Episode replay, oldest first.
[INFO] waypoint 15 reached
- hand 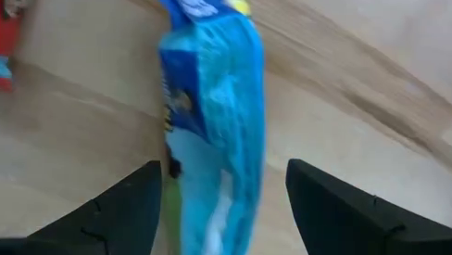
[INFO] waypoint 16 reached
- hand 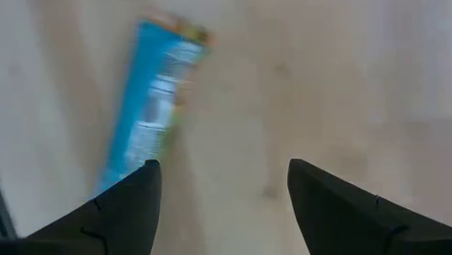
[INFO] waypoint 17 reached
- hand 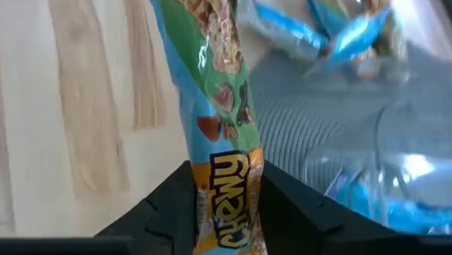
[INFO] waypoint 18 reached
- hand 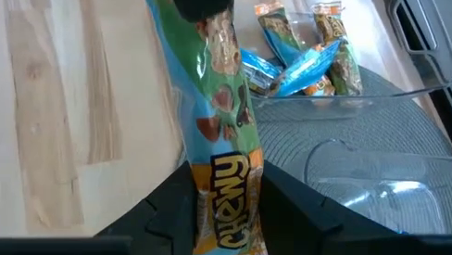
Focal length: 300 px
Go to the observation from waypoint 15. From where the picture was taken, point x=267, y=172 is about 12.9 cm away.
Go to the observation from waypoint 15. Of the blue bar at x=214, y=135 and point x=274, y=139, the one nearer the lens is the blue bar at x=214, y=135.
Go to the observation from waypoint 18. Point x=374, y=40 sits 42.8 cm from the camera.
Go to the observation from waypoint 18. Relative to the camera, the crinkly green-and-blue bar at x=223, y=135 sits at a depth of 8.4 cm.
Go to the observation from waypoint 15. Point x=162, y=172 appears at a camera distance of 11.6 cm.
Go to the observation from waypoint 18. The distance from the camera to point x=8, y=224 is 23.0 cm.
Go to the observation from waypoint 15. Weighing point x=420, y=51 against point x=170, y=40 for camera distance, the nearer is point x=170, y=40.
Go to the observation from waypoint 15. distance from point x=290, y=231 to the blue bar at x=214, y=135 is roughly 8.2 cm
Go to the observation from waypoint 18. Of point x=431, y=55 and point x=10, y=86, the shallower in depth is point x=10, y=86.
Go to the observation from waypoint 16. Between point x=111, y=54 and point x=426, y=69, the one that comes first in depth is point x=426, y=69.
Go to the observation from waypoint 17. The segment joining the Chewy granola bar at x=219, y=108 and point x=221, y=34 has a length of 2.0 cm.
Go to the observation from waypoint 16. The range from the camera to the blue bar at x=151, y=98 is 13.6 cm.
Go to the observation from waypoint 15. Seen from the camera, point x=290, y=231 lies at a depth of 14.6 cm.
